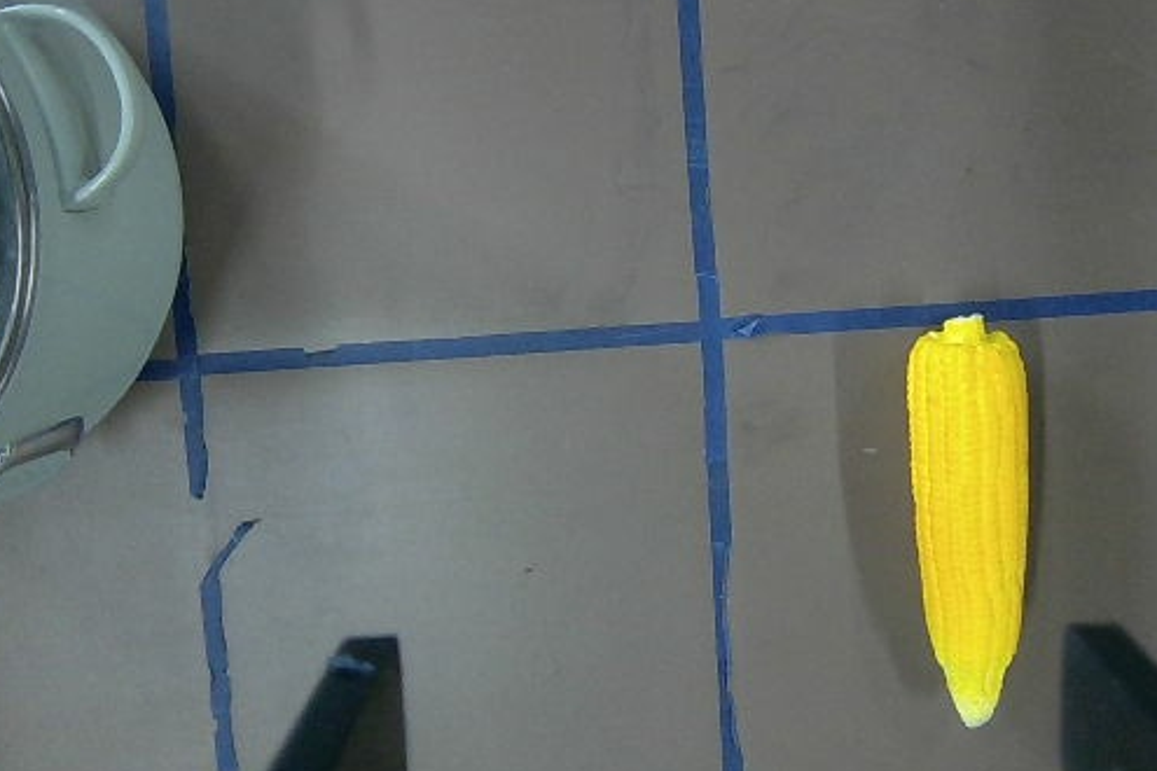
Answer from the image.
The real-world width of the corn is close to 2 in.
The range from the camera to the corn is 18 in.
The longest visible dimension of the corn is 7 in.
